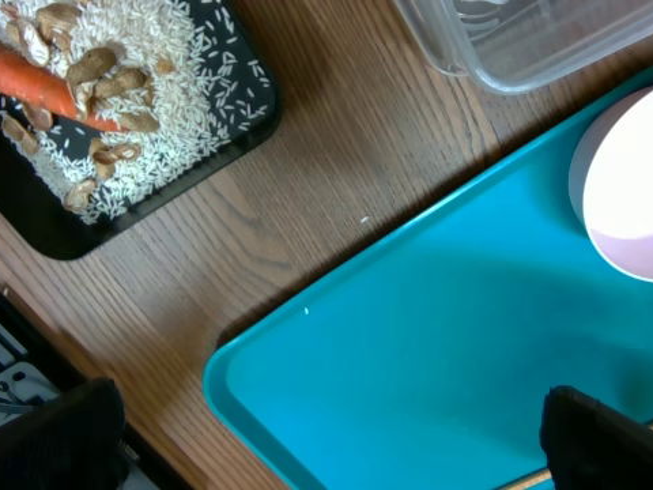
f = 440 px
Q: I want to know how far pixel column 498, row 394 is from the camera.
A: About 35.1 cm.
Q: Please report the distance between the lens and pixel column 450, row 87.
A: About 27.3 cm.
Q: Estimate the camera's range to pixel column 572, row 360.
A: About 33.7 cm.
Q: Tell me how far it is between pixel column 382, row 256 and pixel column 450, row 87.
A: About 11.9 cm.
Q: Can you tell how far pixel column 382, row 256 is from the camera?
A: About 31.3 cm.
